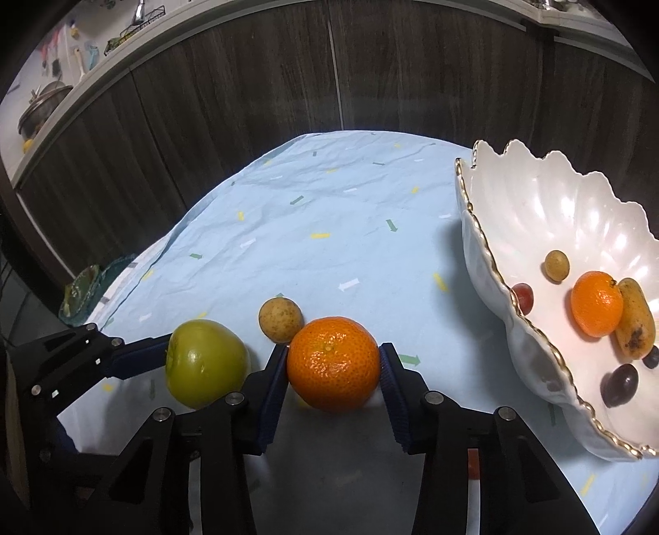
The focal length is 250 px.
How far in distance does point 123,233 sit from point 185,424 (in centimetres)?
80.2

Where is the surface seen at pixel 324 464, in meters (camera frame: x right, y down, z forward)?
(-0.004, 0.089, 0.102)

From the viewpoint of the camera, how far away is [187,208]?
0.536 m

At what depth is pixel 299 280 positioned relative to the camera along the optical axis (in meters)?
0.177

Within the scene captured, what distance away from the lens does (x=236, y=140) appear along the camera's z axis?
0.419 m

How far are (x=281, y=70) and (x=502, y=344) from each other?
1.604 feet

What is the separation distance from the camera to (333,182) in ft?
0.835

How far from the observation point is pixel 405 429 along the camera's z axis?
2.71 inches

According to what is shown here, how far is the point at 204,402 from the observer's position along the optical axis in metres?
0.100

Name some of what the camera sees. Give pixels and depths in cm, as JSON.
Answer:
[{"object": "white scalloped bowl", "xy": [515, 205], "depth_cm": 18.0}, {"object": "small brown fruit", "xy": [281, 319], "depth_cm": 13.7}, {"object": "green apple", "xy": [206, 364], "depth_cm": 10.1}, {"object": "orange", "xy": [333, 364], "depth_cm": 9.9}]

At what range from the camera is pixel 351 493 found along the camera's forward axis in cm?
9.1

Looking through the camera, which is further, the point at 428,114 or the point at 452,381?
the point at 428,114

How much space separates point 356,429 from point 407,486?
4.1 centimetres

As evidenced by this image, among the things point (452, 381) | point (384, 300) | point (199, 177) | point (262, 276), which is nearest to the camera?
point (452, 381)

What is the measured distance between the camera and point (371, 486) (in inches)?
3.62

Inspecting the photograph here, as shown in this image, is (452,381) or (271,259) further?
(271,259)

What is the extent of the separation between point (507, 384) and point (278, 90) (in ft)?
1.663

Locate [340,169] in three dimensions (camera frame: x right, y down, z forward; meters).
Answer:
(0.008, -0.131, 0.273)
